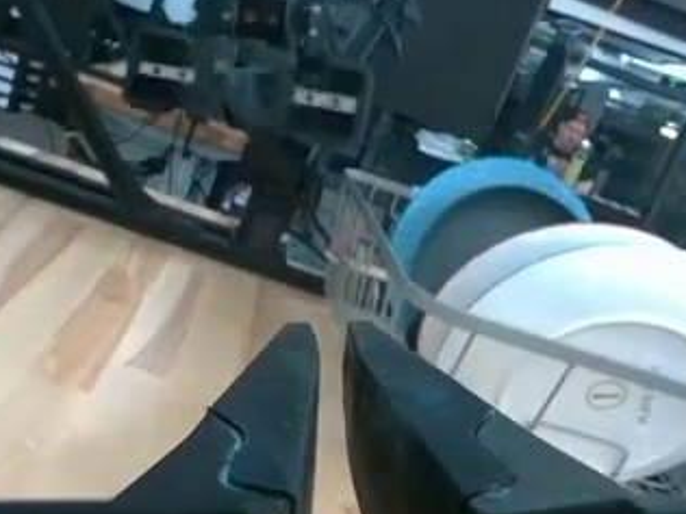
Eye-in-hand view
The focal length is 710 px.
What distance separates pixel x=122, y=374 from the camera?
46.9 cm

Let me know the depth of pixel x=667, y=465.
47.7 cm

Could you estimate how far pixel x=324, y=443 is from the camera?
48.7 cm

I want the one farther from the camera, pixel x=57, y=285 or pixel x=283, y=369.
pixel x=57, y=285

